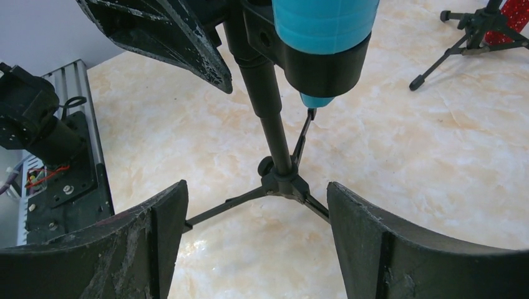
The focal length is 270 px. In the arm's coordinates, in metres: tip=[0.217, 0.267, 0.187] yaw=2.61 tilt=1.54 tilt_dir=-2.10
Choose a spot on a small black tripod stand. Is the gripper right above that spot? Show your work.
Small black tripod stand: at (485, 21)
Spot straight below the gripper: (288, 271)
Gap right in the image ≈ 0.288 m
Gap up in the image ≈ 0.277 m
Image right, in the arm's axes = (cos(yaw), sin(yaw)) = (cos(2.61), sin(2.61)) = (-0.862, 0.507)
Image up, in the arm's axes = (-sin(yaw), cos(yaw)) = (-0.507, -0.862)
Move = gap right × image right + gap up × image up = 0.288 × (-0.862, 0.507) + 0.277 × (-0.507, -0.862) = (-0.389, -0.093) m
Target = tip + move = (0.217, 0.267) + (-0.389, -0.093) = (-0.172, 0.174) m
Length of the move = √((-0.389)² + (-0.093)²) = 0.400 m
Lined up (within 0.02 m)? 0.400 ≥ 0.02, so no
